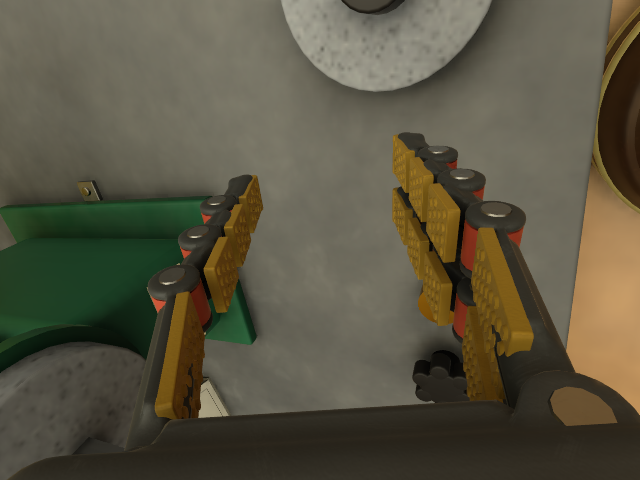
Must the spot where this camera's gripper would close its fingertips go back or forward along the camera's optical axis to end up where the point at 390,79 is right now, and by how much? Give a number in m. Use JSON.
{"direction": "forward", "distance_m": 0.062}

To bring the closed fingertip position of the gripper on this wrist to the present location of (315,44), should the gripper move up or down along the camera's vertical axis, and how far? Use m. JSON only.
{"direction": "up", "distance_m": 0.106}

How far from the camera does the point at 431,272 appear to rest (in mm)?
128

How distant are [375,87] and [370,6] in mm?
47

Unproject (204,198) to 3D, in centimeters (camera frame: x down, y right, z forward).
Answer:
(-3.8, -10.5, 34.4)

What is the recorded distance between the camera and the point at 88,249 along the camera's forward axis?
1.242 feet

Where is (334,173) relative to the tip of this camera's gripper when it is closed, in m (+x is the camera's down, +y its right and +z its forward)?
(-0.036, 0.008, 0.131)

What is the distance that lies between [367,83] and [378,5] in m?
0.047

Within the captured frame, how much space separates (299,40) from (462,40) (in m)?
0.098

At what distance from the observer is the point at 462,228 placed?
0.377ft

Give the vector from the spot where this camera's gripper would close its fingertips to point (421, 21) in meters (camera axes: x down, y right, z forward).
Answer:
(-0.105, 0.054, 0.043)

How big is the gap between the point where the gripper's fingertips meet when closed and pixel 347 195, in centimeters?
13.8

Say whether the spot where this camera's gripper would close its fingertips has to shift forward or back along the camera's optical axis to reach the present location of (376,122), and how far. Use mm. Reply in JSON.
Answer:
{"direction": "forward", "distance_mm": 101}

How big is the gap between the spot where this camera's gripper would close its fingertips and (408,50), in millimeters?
117

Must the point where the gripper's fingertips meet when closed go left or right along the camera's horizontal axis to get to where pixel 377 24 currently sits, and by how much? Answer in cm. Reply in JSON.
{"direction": "right", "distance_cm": 3.0}

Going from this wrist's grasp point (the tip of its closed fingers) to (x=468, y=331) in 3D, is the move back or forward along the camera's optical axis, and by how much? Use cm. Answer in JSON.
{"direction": "back", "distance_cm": 6.5}

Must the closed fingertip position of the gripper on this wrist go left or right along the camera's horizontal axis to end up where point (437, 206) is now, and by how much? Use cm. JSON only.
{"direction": "right", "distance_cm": 3.3}

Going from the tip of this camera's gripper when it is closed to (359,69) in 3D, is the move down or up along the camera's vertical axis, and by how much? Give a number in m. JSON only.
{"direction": "up", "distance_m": 0.089}

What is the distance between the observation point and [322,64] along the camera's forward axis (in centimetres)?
24.1

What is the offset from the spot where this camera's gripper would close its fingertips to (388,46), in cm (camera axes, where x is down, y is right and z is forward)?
(-9.7, 3.7, 5.5)
